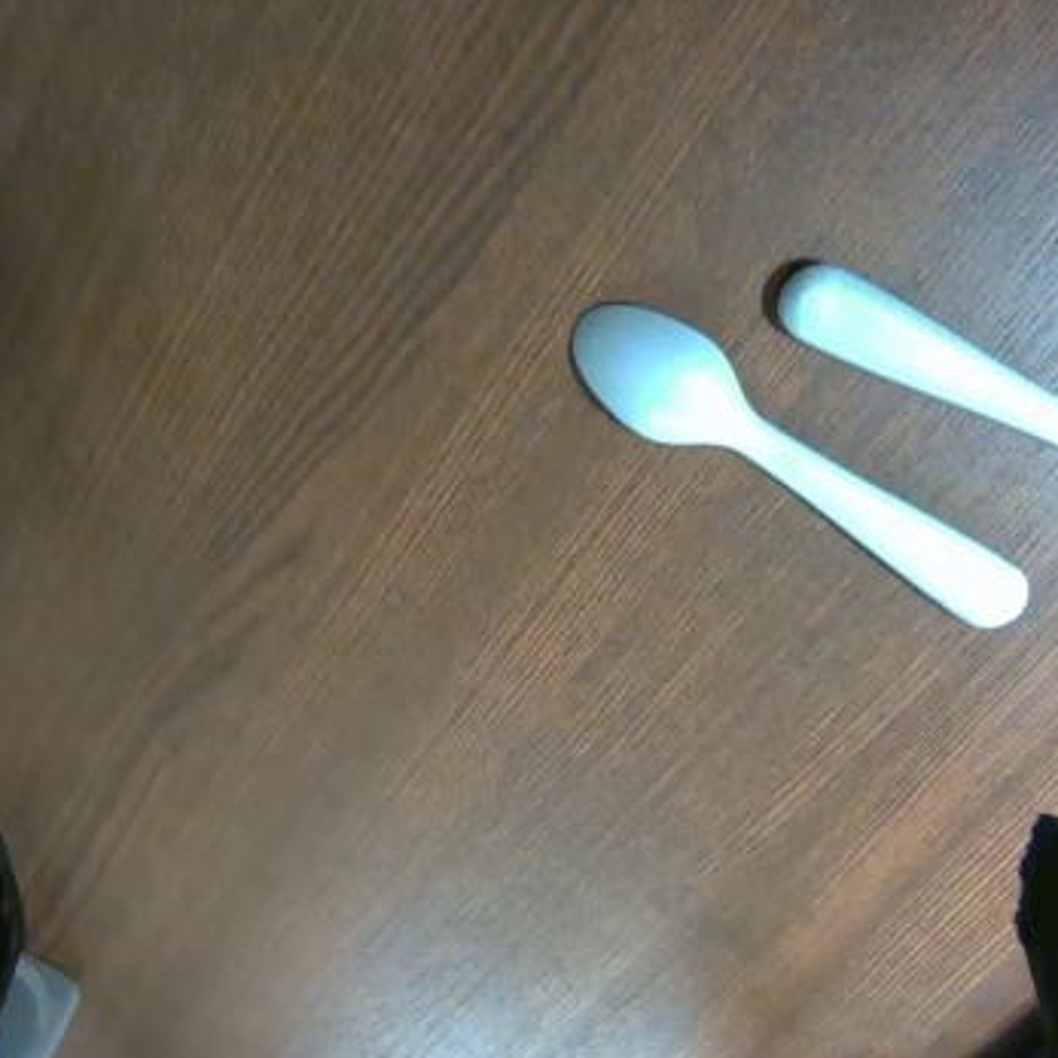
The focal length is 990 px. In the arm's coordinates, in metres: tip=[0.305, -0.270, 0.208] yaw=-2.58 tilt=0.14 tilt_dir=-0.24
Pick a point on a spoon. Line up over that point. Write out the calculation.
Spoon: pixel (657, 370)
Going straight down, the gripper lands at: (568, 404)
Gap right in the image ≈ 0.025 m
Gap up in the image ≈ 0.013 m
Image right, in the arm's axes = (cos(yaw), sin(yaw)) = (cos(-2.58), sin(-2.58)) = (-0.846, -0.533)
Image up, in the arm's axes = (-sin(yaw), cos(yaw)) = (0.533, -0.846)
Move = gap right × image right + gap up × image up = 0.025 × (-0.846, -0.533) + 0.013 × (0.533, -0.846) = (-0.014, -0.024) m
Target = tip + move = (0.305, -0.270) + (-0.014, -0.024) = (0.291, -0.294) m
Length of the move = √((-0.014)² + (-0.024)²) = 0.028 m
Lined up already (within 0.02 m)? 0.028 ≥ 0.02, so no
